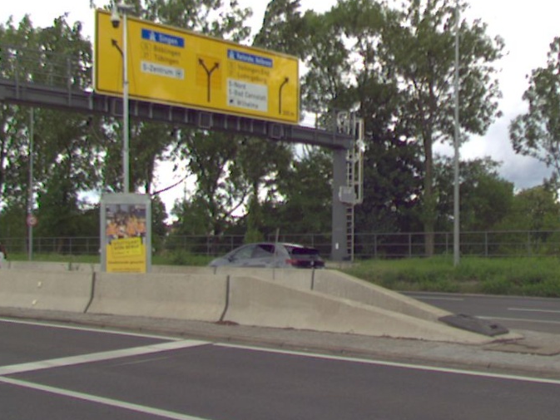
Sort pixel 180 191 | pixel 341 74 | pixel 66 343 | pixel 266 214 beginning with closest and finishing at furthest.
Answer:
pixel 66 343 < pixel 341 74 < pixel 266 214 < pixel 180 191

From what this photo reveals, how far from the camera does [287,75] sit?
31.5m

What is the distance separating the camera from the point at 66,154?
2409 inches

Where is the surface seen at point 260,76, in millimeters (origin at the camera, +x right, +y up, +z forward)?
(-658, 4754, 30517)

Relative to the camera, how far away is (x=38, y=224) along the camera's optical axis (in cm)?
6198

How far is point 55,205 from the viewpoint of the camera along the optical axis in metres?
60.9

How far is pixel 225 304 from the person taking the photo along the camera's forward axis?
13014 mm

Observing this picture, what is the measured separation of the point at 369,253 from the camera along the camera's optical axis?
136ft

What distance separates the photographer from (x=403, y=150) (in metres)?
42.4

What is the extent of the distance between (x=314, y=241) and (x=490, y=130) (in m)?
10.8

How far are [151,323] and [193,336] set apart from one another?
3.90 ft

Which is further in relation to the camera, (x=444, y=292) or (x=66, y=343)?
(x=444, y=292)

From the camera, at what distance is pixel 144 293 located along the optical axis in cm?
1436

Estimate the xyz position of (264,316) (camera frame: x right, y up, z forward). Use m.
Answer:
(-0.23, -1.55, 12.44)

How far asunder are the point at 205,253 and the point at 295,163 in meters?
12.6

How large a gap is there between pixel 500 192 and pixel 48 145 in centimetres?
3211

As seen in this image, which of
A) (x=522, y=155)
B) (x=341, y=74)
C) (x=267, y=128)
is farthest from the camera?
(x=341, y=74)

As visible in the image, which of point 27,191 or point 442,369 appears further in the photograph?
point 27,191

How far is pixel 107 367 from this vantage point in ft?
35.9

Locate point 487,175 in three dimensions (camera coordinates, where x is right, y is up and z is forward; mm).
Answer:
(10621, 1728, 41939)

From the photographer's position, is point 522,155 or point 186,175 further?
point 186,175

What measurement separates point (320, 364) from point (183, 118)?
18.7 m

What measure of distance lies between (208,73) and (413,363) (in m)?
20.4
